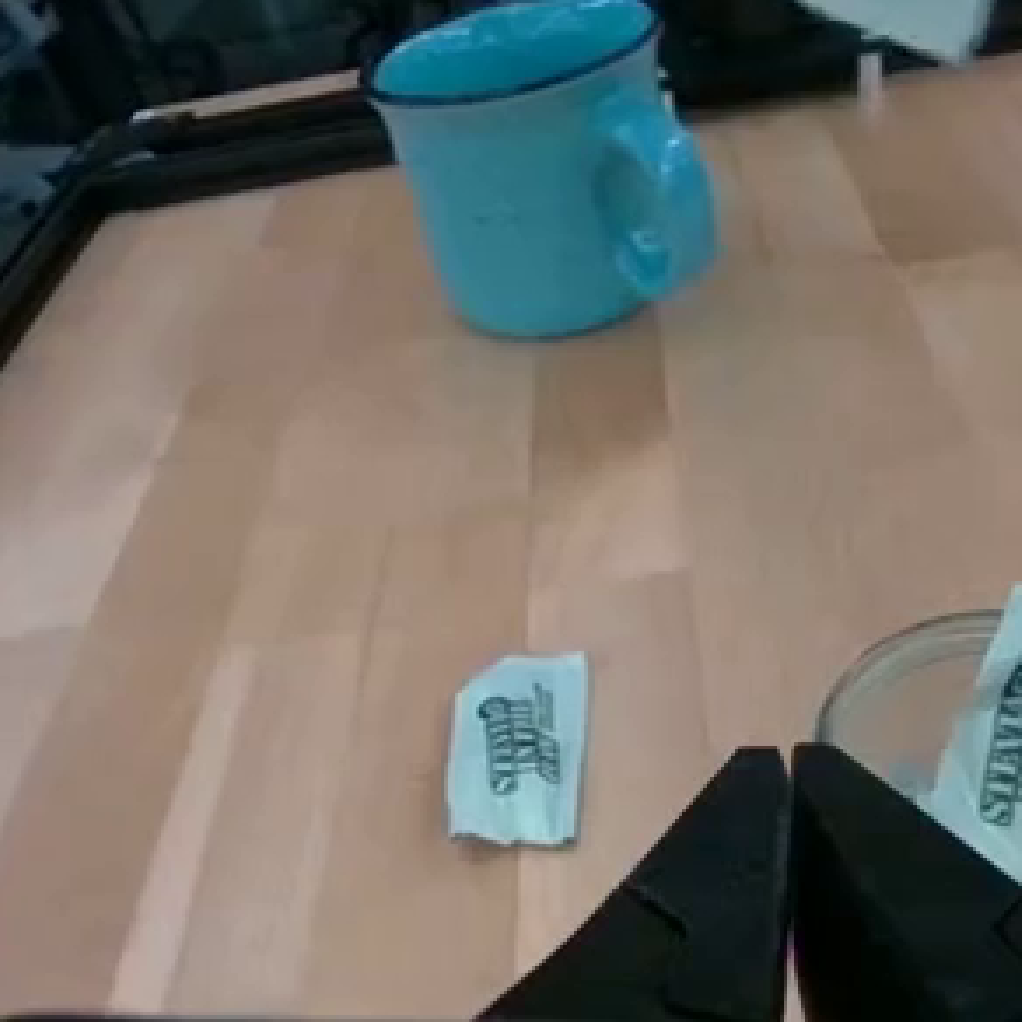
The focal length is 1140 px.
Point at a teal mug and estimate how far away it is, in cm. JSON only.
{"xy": [537, 159], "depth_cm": 37.7}
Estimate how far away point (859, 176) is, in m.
0.502
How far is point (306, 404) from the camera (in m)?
0.428
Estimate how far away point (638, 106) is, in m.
0.378
